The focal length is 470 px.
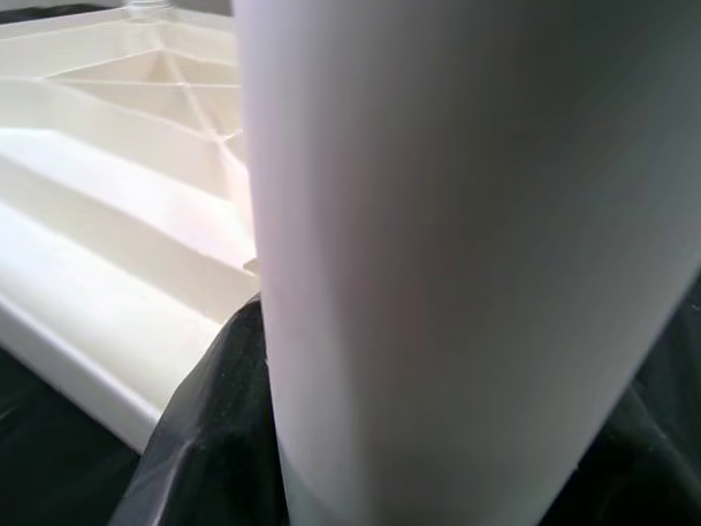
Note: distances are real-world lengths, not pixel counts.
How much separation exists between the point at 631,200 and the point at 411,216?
0.023 meters

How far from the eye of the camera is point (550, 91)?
0.134ft

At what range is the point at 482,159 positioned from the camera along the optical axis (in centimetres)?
4.4

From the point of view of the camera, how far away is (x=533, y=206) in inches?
1.80

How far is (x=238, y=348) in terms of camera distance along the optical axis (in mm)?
65

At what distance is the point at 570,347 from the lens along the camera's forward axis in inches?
2.20

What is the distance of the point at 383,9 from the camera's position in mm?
41

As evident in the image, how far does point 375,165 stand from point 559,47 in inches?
0.76

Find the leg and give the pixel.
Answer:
[469, 245]

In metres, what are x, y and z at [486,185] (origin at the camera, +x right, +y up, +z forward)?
(0.013, 0.007, 0.045)

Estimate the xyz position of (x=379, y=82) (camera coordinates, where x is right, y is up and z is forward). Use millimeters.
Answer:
(3, 17, 44)

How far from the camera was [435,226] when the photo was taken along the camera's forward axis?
0.047 m

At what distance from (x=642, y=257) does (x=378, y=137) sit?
0.109 ft

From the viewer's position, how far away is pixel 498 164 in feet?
0.143

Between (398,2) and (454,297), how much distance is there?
0.030 metres
